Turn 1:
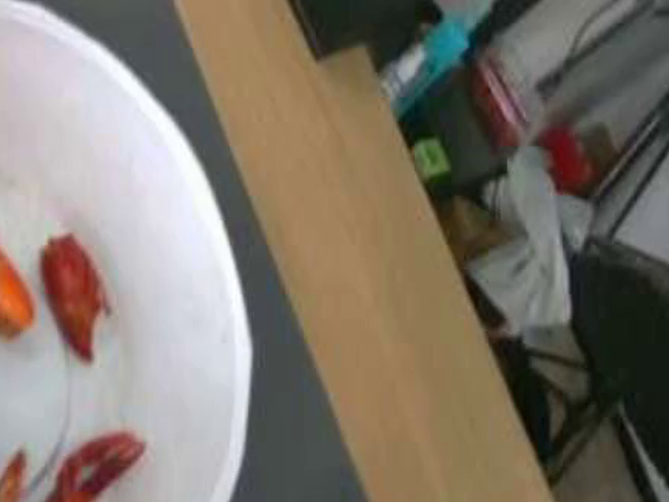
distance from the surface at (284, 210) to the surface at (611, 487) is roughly 259.6 cm
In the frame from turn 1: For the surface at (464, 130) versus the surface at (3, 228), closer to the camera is the surface at (3, 228).
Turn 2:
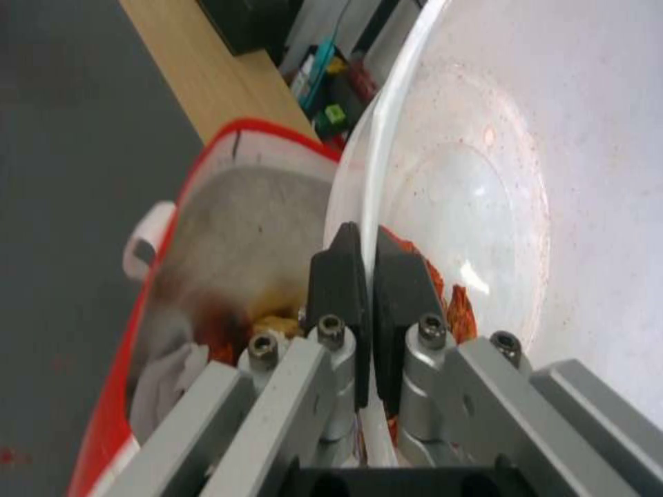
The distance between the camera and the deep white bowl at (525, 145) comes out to 21.1 cm.
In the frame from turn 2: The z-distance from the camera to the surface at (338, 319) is 9.2 cm.
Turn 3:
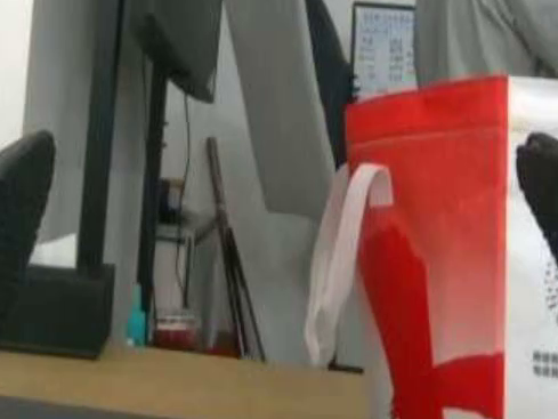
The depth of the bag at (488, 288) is 34.9 cm.
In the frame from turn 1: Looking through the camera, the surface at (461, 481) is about 69.1 cm away.
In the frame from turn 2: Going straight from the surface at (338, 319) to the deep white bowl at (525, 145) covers 18.1 cm.
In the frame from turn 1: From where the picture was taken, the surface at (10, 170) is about 40.3 cm away.
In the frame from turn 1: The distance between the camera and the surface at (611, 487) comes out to 291.6 cm.
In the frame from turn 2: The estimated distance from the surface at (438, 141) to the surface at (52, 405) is 39.0 cm.
